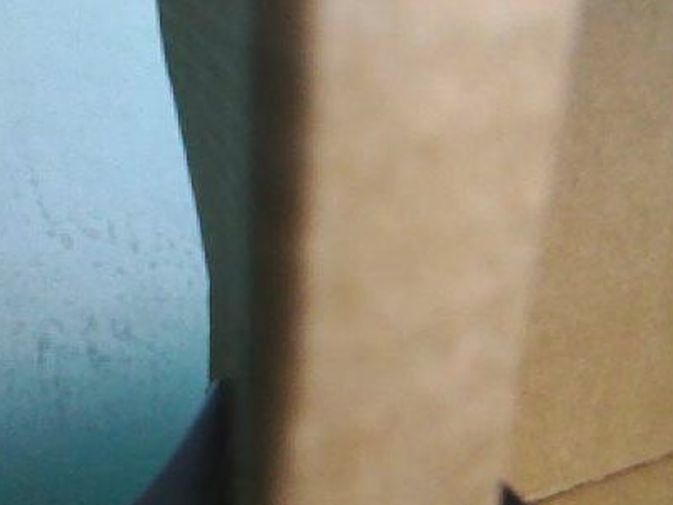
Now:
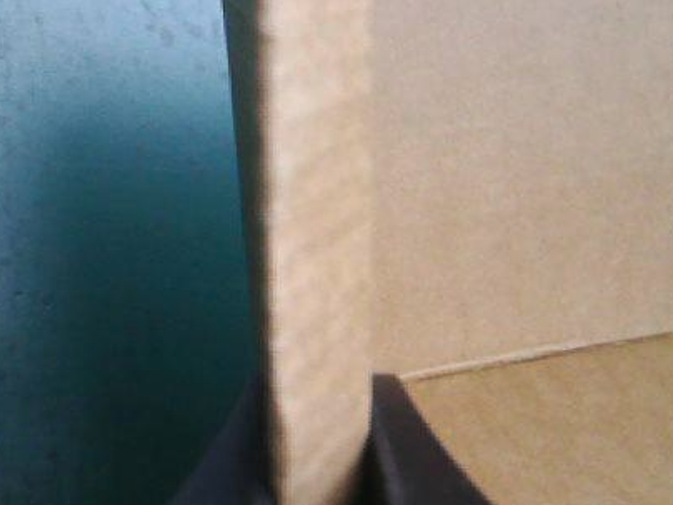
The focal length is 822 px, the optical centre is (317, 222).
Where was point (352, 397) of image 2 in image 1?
moved
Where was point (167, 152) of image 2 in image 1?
[67, 343]
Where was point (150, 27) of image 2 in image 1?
[48, 233]
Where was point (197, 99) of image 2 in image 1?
[94, 293]
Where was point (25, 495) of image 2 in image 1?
out of view
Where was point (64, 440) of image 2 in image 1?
out of view
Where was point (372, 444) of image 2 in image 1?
on the gripper
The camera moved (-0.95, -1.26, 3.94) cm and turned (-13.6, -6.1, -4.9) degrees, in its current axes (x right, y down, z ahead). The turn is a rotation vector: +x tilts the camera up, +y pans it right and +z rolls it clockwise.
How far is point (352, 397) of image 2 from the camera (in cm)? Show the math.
In image 1: it moved, so can't triangulate
Estimated depth ≈ 8.9 cm
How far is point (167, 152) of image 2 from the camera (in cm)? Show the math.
In image 1: (67, 343)
Lens distortion: small
Without the rotation = (67, 343) rotated by (13.6, 6.1, 4.9) degrees = (160, 129)
Disparity in y = 129 - 152 = -23 px
Pixels from centre = 129 - 222 = -93 px
Depth = (focal length · move down - pixels from centre · move ahead) / disparity = (822 · (-1.26) - (-93) · 3.94) / (-23) = (-1035.72 - (-366.42)) / (-23) = -669.3 / (-23) = 29.1 cm
